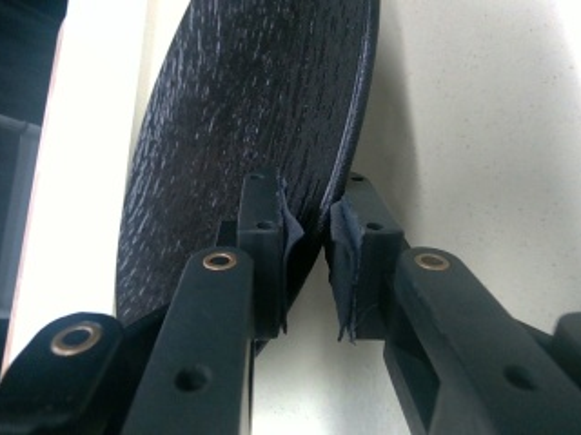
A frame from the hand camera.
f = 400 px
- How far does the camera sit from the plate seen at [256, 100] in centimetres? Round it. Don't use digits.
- eighteen centimetres
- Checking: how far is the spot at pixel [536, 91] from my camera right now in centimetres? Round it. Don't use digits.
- twelve centimetres
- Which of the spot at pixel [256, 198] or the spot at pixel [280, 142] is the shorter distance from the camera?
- the spot at pixel [256, 198]
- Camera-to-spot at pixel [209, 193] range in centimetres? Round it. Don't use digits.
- twenty centimetres
